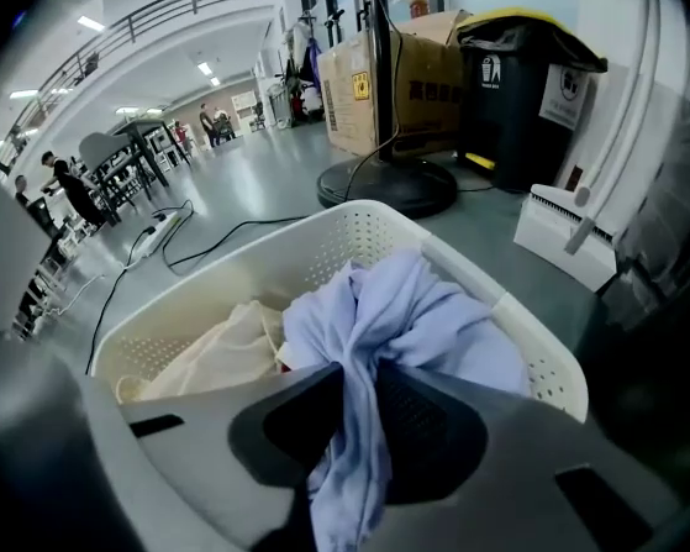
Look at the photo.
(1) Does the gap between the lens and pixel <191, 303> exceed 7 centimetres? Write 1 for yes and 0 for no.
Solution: 1
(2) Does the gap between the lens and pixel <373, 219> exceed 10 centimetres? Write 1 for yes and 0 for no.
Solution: 1
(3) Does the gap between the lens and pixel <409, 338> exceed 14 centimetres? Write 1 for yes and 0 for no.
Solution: 0
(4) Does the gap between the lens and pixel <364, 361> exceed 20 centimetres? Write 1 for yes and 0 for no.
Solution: 0
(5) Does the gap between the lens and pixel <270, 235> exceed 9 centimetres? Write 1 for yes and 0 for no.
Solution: 1
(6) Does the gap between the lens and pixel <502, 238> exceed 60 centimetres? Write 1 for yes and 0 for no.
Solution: 0
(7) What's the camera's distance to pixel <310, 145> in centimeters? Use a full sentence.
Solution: The camera sees pixel <310, 145> at a depth of 105.5 centimetres.
